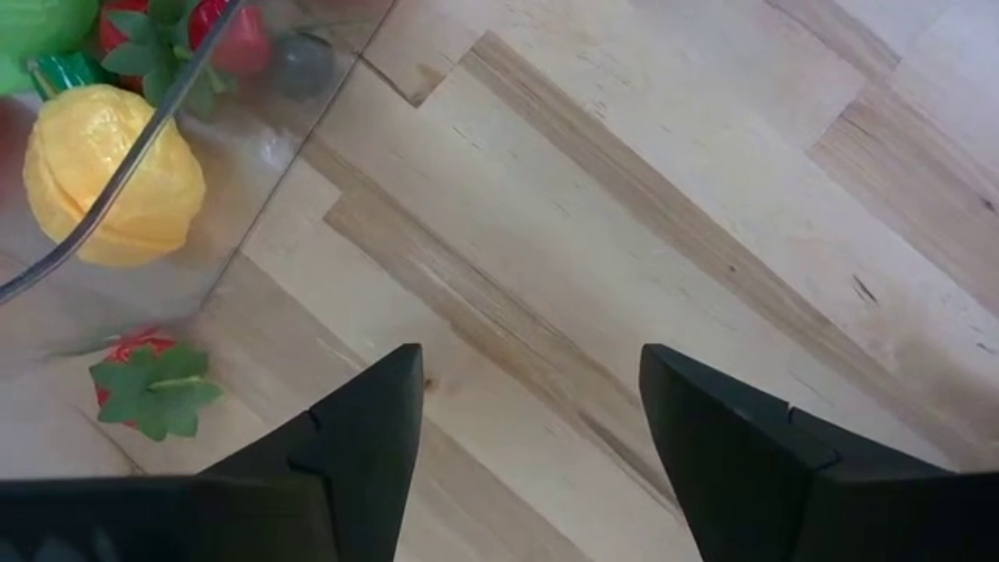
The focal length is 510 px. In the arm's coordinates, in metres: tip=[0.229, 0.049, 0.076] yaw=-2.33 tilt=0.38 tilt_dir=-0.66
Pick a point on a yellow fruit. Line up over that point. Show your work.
Yellow fruit: at (91, 122)
Where the gripper would land: (535, 333)
Error right in the picture ≈ -0.138 m
Error up in the picture ≈ 0.069 m
Picture right, in the arm's axes = (cos(yaw), sin(yaw)) = (cos(-2.33), sin(-2.33)) = (-0.688, -0.725)
Picture up, in the arm's axes = (-sin(yaw), cos(yaw)) = (0.725, -0.688)
Move = error right × picture right + error up × picture up = -0.138 × (-0.688, -0.725) + 0.069 × (0.725, -0.688) = (0.145, 0.053) m
Goal = tip + move = (0.229, 0.049) + (0.145, 0.053) = (0.374, 0.102) m
Length of the move = √(0.145² + 0.053²) = 0.154 m
Lined up to begin with (within 0.02 m)? 0.154 ≥ 0.02, so no
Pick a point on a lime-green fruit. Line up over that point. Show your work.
Lime-green fruit: at (47, 25)
Where the gripper would land: (535, 333)
Error right in the picture ≈ -0.163 m
Error up in the picture ≈ 0.105 m
Picture right, in the arm's axes = (cos(yaw), sin(yaw)) = (cos(-2.33), sin(-2.33)) = (-0.688, -0.725)
Picture up, in the arm's axes = (-sin(yaw), cos(yaw)) = (0.725, -0.688)
Move = error right × picture right + error up × picture up = -0.163 × (-0.688, -0.725) + 0.105 × (0.725, -0.688) = (0.188, 0.046) m
Goal = tip + move = (0.229, 0.049) + (0.188, 0.046) = (0.417, 0.095) m
Length of the move = √(0.188² + 0.046²) = 0.194 m
Lined up to begin with (within 0.02 m)? 0.194 ≥ 0.02, so no
